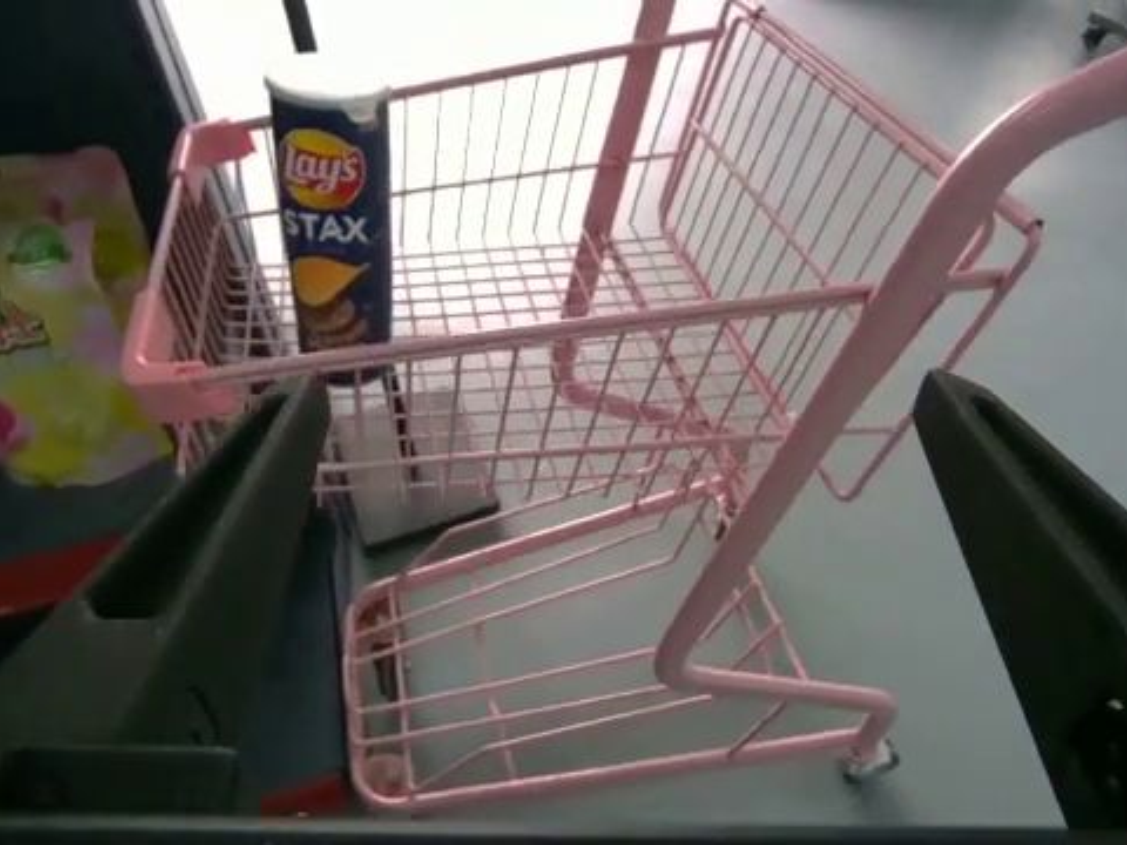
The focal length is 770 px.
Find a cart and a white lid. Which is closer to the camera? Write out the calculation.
Cart: at (937, 212), depth ≈ 34.7 cm
White lid: at (332, 80), depth ≈ 41.6 cm
Comparison: 34.7 < 41.6
Answer: cart
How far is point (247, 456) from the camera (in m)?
0.10
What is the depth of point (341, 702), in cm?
89.4
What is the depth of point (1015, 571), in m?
0.10
